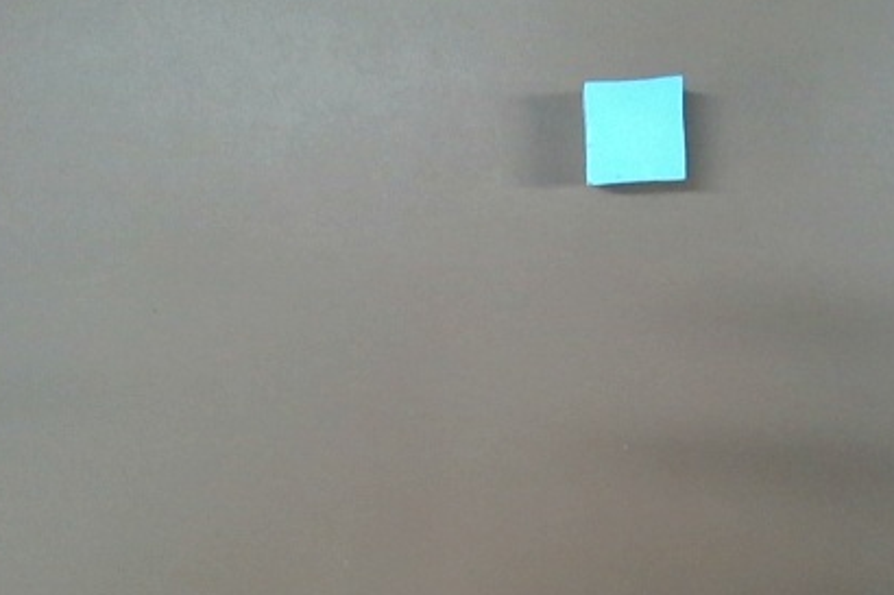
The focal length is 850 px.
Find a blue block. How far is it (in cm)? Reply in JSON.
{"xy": [633, 118], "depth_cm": 49.7}
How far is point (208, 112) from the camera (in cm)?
56.8
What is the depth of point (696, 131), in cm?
55.8
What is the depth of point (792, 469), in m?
0.614
